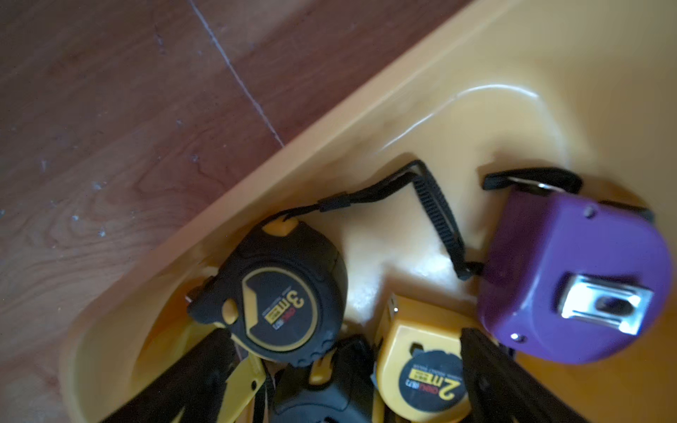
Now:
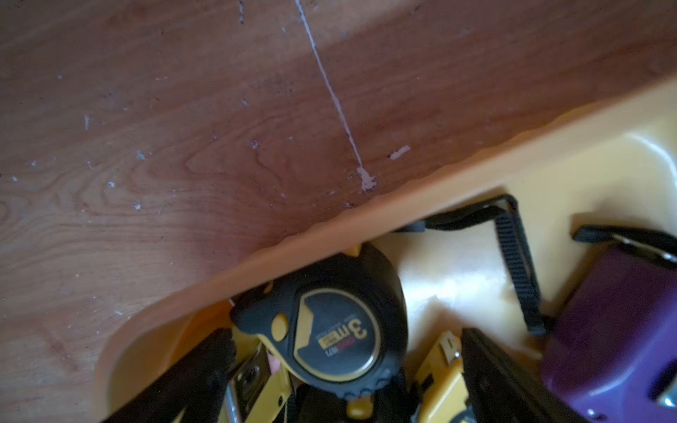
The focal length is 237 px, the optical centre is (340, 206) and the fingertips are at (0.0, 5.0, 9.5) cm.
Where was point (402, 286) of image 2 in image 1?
[345, 259]
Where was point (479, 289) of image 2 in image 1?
[415, 250]
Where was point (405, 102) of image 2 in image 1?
[316, 95]
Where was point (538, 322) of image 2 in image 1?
[463, 267]
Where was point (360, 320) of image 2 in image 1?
[296, 290]
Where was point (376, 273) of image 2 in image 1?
[301, 246]
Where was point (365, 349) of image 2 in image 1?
[305, 316]
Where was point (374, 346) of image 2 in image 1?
[313, 312]
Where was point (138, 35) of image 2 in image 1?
[76, 79]
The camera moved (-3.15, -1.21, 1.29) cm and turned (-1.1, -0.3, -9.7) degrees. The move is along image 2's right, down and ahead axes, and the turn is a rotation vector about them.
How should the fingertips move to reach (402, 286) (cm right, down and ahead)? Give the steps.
Same point in image 1: (345, 259)
Lens distortion: small
Without the rotation = (345, 259) rotated by (1.1, 0.3, 9.7) degrees = (338, 254)
Parallax in x = 338 - 402 = -64 px
Pixels from centre = 338 - 340 = -2 px
Depth = (focal length * move right - pixels from centre * move ahead) / parallax = (237 * (-3.15) - (-2) * 1.29) / (-64) = (-746.55 - (-2.58)) / (-64) = -743.97 / (-64) = 11.6 cm
Right of the camera ~ 3.0 cm
Down from the camera ~ 3.7 cm
Offset = (right, down, depth) - fingertips = (3.0, 3.7, 11.6) - (0.0, 5.0, 9.5) = (3.0, -1.3, 2.1) cm
Between the fingers? no
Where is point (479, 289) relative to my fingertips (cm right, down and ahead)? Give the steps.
Same point in image 1: (415, 250)
Lens distortion: small
Without the rotation = (415, 250) rotated by (1.1, 0.3, 9.7) degrees = (408, 257)
Parallax in x = 408 - 479 = -71 px
Pixels from centre = 408 - 340 = 68 px
Depth = (focal length * move right - pixels from centre * move ahead) / parallax = (237 * (-3.15) - 68 * 1.29) / (-71) = (-746.55 - 87.72) / (-71) = -834.27 / (-71) = 11.8 cm
Right of the camera ~ 6.9 cm
Down from the camera ~ 3.9 cm
Offset = (right, down, depth) - fingertips = (6.9, 3.9, 11.8) - (0.0, 5.0, 9.5) = (6.9, -1.1, 2.3) cm
Between the fingers? no
